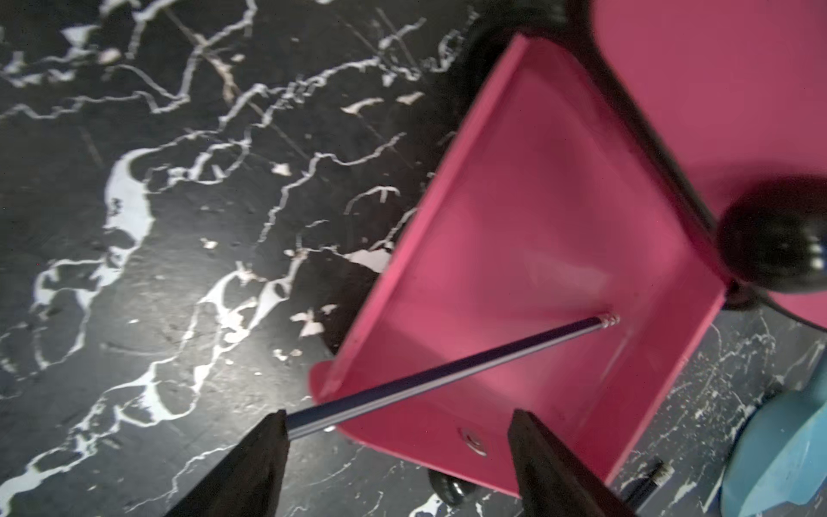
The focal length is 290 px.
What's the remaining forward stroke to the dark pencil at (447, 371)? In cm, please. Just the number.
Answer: 2.2
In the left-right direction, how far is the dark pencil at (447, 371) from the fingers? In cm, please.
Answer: right 1.7
